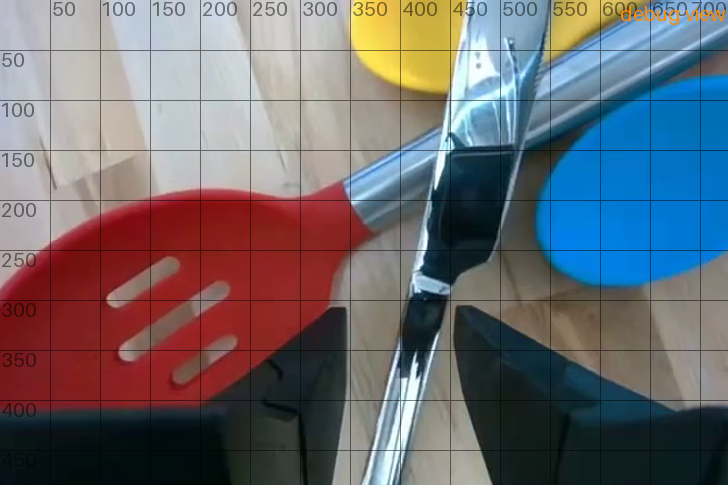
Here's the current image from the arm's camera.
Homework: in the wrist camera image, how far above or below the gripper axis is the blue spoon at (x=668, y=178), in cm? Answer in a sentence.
Aligning the fingers with the blue spoon at (x=668, y=178), as seen in the wrist camera, takes a vertical move of 3.5 cm up.

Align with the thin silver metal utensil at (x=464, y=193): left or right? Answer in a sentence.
The thin silver metal utensil at (x=464, y=193) is positioned to the gripper's right.

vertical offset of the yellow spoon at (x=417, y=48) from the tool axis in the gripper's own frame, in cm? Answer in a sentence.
The vertical component of the yellow spoon at (x=417, y=48)'s offset from the gripper axis, in the wrist image, is 6.6 cm up.

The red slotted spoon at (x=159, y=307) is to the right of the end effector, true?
no

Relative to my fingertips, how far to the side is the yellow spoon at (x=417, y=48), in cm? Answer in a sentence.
The lateral move that lines the hand up with the yellow spoon at (x=417, y=48) is 0.4 cm right.

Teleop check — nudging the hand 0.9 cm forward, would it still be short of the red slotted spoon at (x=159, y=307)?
yes

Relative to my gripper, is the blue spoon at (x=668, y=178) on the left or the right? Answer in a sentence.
To grasp the blue spoon at (x=668, y=178), the jaws have to slide right.

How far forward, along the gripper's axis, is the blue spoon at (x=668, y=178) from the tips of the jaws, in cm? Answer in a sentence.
The forward distance from the fingertips along the tool axis to the blue spoon at (x=668, y=178) is 1.0 cm.

